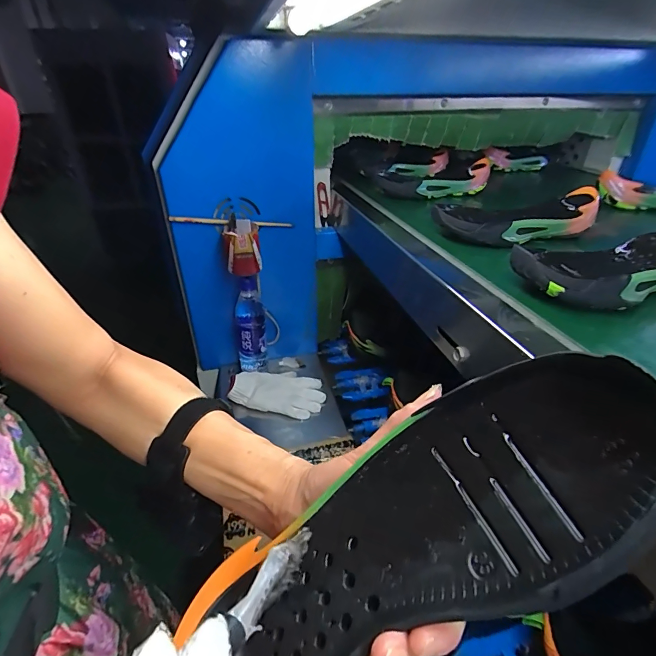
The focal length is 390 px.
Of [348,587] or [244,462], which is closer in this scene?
[348,587]

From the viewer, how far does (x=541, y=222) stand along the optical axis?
20.61 inches

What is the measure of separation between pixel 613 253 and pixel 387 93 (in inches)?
19.75

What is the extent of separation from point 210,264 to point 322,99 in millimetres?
376

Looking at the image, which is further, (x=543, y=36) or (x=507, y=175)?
(x=507, y=175)

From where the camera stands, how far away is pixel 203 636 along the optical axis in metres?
0.157

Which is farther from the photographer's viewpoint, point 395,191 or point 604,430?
point 395,191

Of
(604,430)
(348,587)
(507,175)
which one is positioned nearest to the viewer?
(604,430)

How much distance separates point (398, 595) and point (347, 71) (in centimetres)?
73.3

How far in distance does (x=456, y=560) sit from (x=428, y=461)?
4.7cm

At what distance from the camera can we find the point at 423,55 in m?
0.651

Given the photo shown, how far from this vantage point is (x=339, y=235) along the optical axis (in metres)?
0.815

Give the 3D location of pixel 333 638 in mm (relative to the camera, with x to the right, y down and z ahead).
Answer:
(2, 149, 186)

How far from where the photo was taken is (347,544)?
8.21 inches

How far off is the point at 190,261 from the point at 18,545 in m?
0.667

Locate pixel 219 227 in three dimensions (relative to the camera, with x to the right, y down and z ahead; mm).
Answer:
(-209, -194, 750)

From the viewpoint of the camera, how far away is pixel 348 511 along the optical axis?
0.217 metres

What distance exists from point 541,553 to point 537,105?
94.1 centimetres

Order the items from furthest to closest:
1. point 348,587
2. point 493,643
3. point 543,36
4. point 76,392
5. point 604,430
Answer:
point 543,36
point 493,643
point 76,392
point 348,587
point 604,430

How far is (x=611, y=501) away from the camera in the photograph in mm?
143

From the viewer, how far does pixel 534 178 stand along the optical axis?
985 millimetres

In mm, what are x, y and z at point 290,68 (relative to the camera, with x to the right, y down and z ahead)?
(-64, -446, 670)

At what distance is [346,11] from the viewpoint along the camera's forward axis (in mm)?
448
